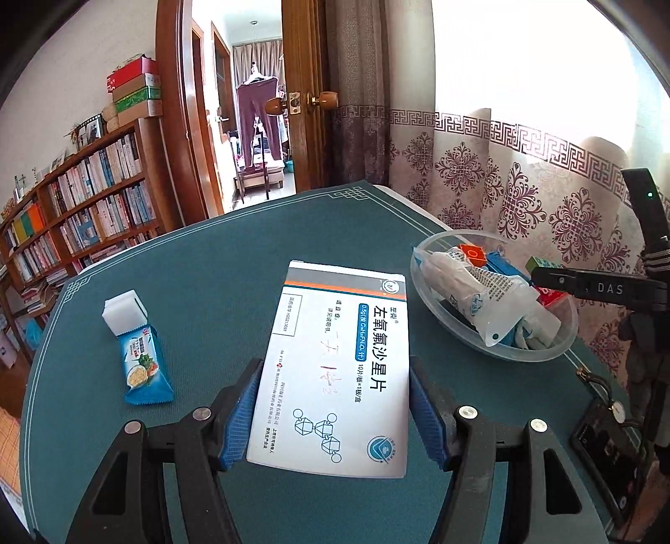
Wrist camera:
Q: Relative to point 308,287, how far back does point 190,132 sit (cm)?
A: The camera's distance to point 190,132 is greater than its distance to point 308,287 by 82.5 cm.
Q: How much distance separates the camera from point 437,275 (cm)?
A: Point 437,275 sits 23.8 cm from the camera.
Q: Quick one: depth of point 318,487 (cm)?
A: Point 318,487 appears at a camera distance of 14.6 cm.
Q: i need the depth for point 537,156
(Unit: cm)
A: The distance from the camera to point 537,156 comes out to 26.9 cm.
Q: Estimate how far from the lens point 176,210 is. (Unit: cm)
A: From the look of it, point 176,210 is 111.1 cm from the camera.
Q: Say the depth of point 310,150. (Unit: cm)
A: The camera depth at point 310,150 is 59.1 cm.
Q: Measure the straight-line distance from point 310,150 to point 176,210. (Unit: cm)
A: The straight-line distance between point 310,150 and point 176,210 is 93.7 cm.
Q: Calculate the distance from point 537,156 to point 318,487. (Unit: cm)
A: The vector from point 537,156 to point 318,487 has a length of 49.6 cm.
